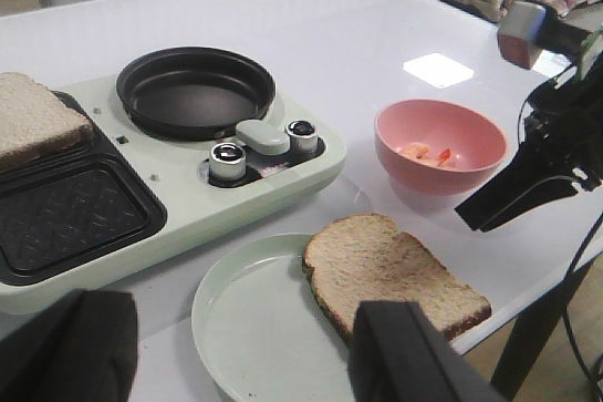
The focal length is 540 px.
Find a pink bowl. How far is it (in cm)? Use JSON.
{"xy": [439, 124], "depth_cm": 62.0}
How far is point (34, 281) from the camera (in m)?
0.387
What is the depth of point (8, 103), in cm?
52.8
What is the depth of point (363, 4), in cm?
97.9
